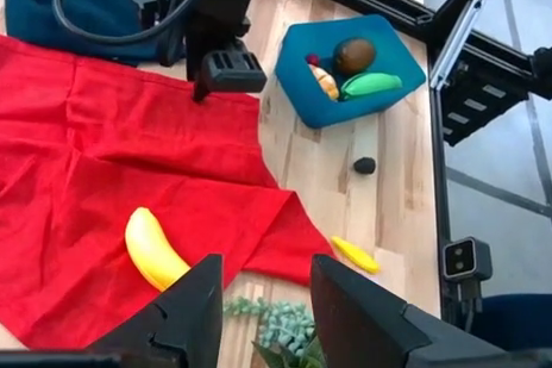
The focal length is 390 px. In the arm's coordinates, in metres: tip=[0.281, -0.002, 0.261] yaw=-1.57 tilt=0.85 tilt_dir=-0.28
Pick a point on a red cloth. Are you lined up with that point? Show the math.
Red cloth: pixel (27, 139)
Where the gripper would land if it went straight down: (157, 359)
Offset right in the picture ≈ -0.147 m
Offset up in the picture ≈ 0.193 m
Picture right, in the arm's axes = (cos(yaw), sin(yaw)) = (cos(-1.57), sin(-1.57)) = (0.001, -1.000)
Picture up, in the arm's axes = (-sin(yaw), cos(yaw)) = (1.000, 0.001)
Move = offset right · picture right + offset up · picture up = -0.147 · (0.001, -1.000) + 0.193 · (1.000, 0.001) = (0.193, 0.147) m
Target = tip + move = (0.281, -0.002) + (0.193, 0.147) = (0.474, 0.145) m
Length of the move = √(0.193² + 0.147²) = 0.243 m
Lined up (within 0.02 m)? 0.243 ≥ 0.02, so no
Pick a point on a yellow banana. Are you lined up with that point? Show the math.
Yellow banana: pixel (352, 253)
Where the gripper would land if it went straight down: (157, 359)
Offset right in the picture ≈ 0.209 m
Offset up in the picture ≈ 0.119 m
Picture right, in the arm's axes = (cos(yaw), sin(yaw)) = (cos(-1.57), sin(-1.57)) = (0.001, -1.000)
Picture up, in the arm's axes = (-sin(yaw), cos(yaw)) = (1.000, 0.001)
Move = offset right · picture right + offset up · picture up = 0.209 · (0.001, -1.000) + 0.119 · (1.000, 0.001) = (0.119, -0.209) m
Target = tip + move = (0.281, -0.002) + (0.119, -0.209) = (0.400, -0.211) m
Length of the move = √(0.119² + (-0.209)²) = 0.241 m
Lined up (within 0.02 m)? 0.241 ≥ 0.02, so no
